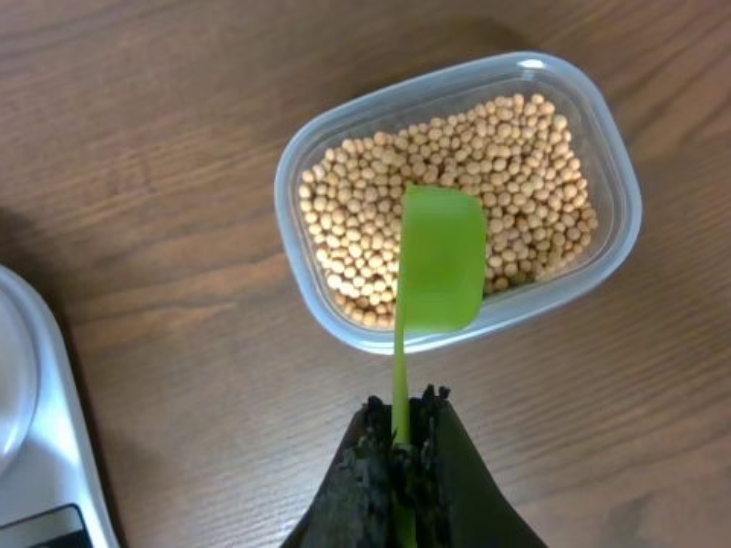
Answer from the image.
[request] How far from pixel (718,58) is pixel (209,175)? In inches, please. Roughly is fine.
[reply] about 13 in
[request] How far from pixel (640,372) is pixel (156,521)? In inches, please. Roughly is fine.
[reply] about 11 in
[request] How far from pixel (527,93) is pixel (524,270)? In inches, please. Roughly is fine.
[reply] about 3 in
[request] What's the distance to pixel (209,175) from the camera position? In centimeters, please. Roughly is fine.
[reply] about 31 cm
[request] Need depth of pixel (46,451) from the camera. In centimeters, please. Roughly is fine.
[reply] about 27 cm
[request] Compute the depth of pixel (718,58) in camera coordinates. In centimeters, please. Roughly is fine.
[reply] about 29 cm
